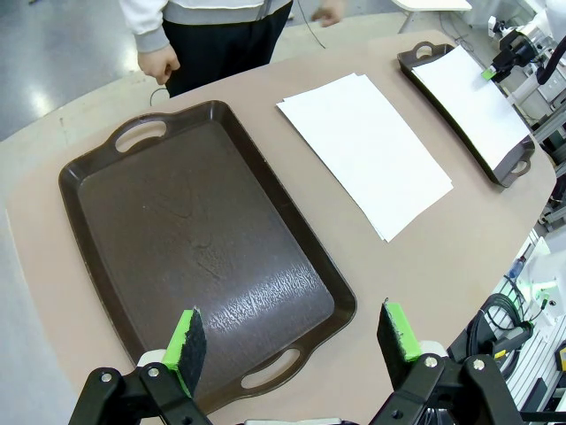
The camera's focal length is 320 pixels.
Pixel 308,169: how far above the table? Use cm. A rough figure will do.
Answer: 0 centimetres
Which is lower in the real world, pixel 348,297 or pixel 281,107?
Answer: pixel 281,107
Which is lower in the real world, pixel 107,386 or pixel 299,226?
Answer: pixel 299,226
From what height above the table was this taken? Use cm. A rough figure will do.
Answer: 42 centimetres
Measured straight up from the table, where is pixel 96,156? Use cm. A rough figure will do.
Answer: 2 centimetres
